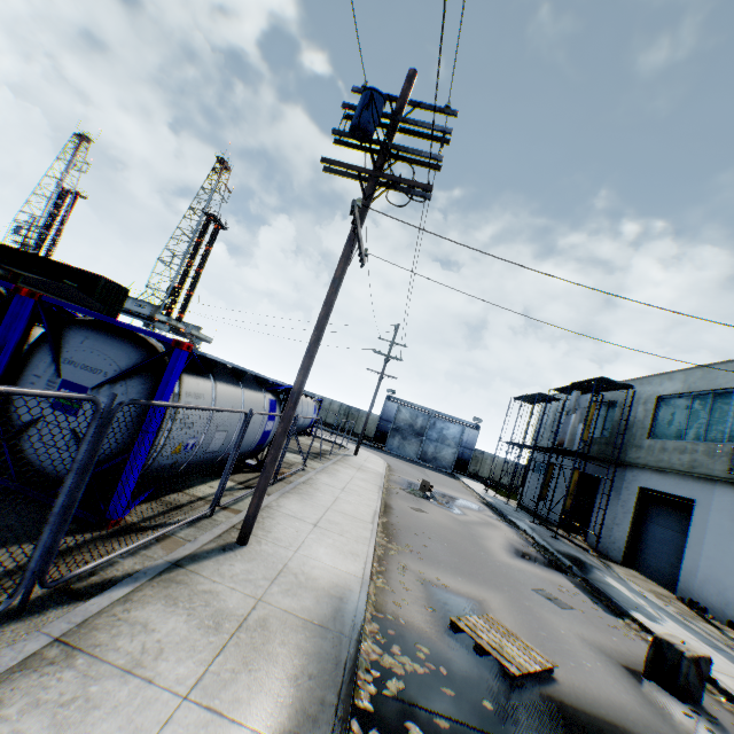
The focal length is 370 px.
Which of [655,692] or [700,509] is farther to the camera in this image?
[700,509]

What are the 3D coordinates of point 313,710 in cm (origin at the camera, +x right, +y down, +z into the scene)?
(-52, 332, 355)

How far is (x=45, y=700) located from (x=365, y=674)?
3.25m

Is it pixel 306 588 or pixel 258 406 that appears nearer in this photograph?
pixel 306 588

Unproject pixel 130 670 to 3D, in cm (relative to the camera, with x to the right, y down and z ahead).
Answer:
(-214, 274, 331)

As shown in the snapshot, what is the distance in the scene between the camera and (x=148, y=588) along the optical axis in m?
4.48

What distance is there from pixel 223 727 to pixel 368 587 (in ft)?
13.9

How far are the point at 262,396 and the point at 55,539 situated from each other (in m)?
6.94

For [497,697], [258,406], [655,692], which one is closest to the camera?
[497,697]

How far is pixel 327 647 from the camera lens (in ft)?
14.9

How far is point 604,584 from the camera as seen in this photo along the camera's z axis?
12852 millimetres

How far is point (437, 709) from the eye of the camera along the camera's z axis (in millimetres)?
4418

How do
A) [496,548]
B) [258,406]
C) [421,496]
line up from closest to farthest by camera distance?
[258,406], [496,548], [421,496]

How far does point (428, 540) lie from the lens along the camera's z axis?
11500mm

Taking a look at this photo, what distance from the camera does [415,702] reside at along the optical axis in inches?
174

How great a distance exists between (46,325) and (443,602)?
8.89m

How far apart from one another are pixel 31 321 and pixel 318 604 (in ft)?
21.7

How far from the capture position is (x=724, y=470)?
14164mm

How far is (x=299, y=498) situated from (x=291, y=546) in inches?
138

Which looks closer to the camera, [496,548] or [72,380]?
[72,380]

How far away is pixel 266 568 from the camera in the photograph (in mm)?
5957

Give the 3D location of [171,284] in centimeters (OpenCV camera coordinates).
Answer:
(-3014, -1264, 5656)

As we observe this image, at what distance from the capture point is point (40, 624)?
136 inches
